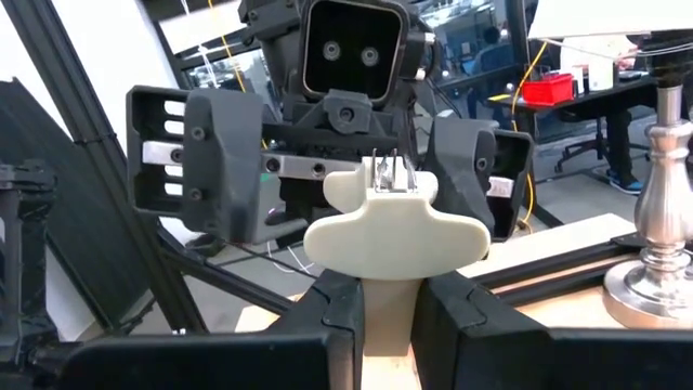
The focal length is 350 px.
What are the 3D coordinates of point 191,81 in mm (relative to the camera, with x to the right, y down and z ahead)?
(-1541, -1083, 3289)

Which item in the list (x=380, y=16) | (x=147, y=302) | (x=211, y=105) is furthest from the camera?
(x=147, y=302)

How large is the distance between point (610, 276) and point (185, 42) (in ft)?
11.926

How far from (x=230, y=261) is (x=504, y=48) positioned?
334.7 centimetres

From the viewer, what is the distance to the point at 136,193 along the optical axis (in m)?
0.158

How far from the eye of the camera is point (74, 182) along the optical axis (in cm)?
249.3

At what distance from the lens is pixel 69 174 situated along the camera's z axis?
248.7cm

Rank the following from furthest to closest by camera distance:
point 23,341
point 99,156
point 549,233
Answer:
point 549,233 > point 23,341 > point 99,156

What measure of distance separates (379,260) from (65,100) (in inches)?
19.42

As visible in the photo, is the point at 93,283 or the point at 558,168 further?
the point at 558,168

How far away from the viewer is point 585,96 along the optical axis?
6.408ft

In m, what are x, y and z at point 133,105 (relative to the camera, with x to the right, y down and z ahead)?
(-0.095, -0.039, 0.150)

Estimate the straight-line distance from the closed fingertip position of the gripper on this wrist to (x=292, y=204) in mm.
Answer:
88

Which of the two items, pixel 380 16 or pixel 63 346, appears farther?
pixel 63 346

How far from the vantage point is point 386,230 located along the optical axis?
75 mm

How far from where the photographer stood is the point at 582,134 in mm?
3405

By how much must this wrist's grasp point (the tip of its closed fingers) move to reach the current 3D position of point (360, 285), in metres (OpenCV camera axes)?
(-0.009, 0.001, -0.032)

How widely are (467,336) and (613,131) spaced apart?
9.911 ft

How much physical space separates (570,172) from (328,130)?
334.8 cm

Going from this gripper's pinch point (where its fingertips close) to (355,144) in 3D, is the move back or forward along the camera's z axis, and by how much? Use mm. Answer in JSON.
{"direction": "forward", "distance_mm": 66}

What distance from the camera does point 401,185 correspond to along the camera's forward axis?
0.267ft

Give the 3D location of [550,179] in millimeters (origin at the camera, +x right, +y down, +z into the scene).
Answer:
(1661, -144, 2938)

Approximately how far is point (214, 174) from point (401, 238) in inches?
4.03

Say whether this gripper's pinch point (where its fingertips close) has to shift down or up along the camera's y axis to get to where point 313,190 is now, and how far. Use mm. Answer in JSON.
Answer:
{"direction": "up", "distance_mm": 22}

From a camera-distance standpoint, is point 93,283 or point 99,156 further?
point 93,283

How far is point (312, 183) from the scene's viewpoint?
7.04 inches

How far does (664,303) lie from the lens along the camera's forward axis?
16.72 inches
